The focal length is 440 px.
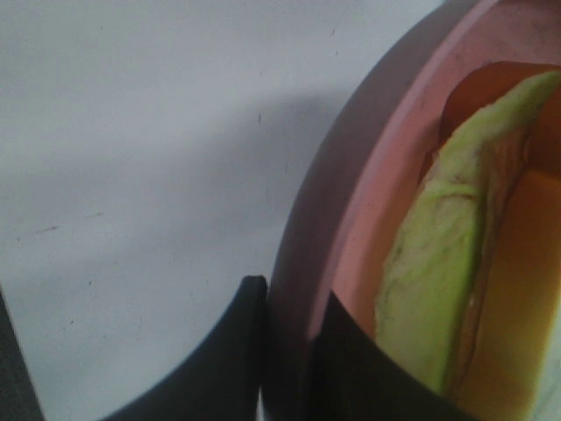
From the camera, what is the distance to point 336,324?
9.0cm

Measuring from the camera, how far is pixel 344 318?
3.65 inches

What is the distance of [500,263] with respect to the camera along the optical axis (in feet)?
0.398

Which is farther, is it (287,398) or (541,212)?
(541,212)

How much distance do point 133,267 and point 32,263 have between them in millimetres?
55

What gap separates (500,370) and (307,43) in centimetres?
23.9

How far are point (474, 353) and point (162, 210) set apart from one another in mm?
199

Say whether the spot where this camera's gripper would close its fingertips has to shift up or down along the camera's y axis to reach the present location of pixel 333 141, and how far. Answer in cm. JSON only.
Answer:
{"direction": "up", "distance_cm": 4.3}

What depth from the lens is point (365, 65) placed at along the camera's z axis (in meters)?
0.334

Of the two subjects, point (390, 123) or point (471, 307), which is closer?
point (390, 123)

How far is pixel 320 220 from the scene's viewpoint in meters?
0.087

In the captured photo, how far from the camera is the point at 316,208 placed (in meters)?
0.090

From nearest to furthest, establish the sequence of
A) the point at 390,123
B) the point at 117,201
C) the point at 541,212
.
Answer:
the point at 390,123
the point at 541,212
the point at 117,201

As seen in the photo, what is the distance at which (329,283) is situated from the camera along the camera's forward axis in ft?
0.278

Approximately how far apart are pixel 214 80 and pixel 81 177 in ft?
0.317

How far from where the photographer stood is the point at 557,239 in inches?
4.40

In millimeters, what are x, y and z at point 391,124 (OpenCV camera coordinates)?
(21, -14, 85)

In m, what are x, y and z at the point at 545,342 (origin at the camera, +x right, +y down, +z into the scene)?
(0.069, 0.038, 0.115)

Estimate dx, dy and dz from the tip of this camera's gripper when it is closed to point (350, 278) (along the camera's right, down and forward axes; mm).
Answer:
(20, -7, 9)

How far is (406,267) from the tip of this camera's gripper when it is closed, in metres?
0.039

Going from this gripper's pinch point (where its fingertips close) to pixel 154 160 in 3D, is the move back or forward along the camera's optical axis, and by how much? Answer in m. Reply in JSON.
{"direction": "forward", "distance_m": 0.143}

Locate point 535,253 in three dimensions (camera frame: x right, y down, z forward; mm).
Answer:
(66, 15, 115)

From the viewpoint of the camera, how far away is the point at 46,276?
0.812 feet

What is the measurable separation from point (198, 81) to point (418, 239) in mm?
184

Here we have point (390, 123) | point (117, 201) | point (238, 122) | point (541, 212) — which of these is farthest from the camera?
point (238, 122)

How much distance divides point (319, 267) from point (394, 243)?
5.0 cm
